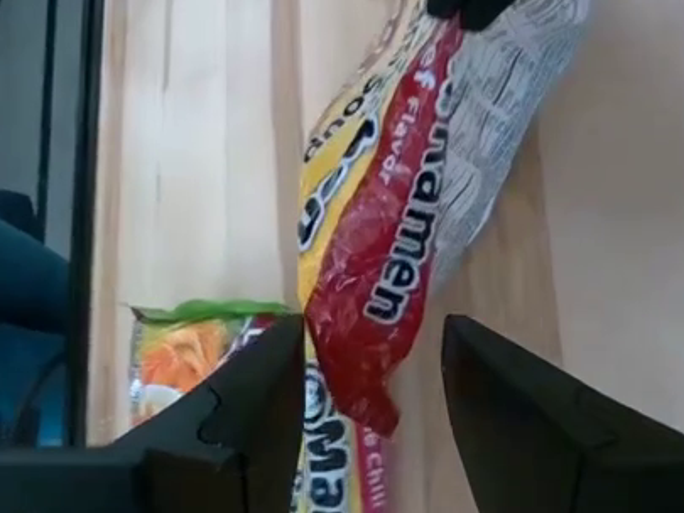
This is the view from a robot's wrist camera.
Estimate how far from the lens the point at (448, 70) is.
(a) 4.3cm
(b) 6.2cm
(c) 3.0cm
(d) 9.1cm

d

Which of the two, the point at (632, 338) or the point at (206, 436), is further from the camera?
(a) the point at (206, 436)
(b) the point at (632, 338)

b

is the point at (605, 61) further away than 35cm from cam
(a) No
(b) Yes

a

